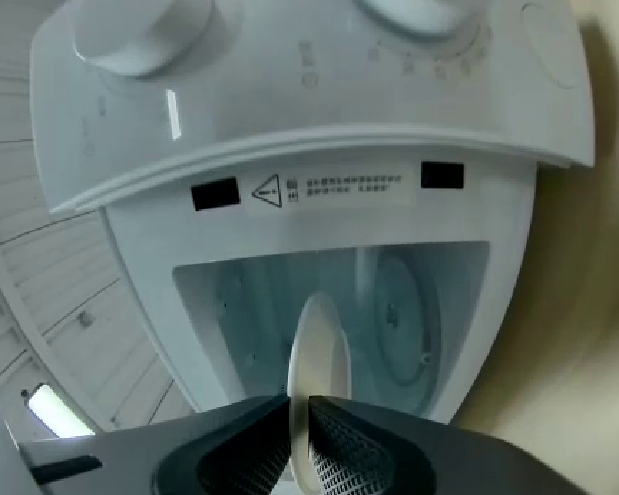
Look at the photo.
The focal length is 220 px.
Of the surface at 159,376 and the surface at 228,211, the one in front from the camera's view is the surface at 228,211.
The distance between the lens and the surface at 162,300 is 10.8 cm.
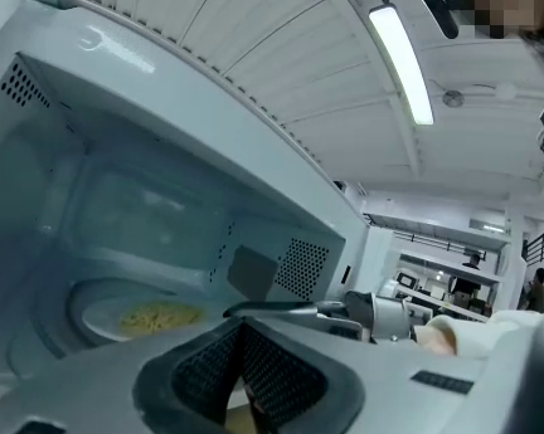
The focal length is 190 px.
Of the surface at 314,103 and the surface at 231,247, the one in front from the camera's view is the surface at 231,247.
The distance between the lens and the surface at 218,213 is 38.2 cm.
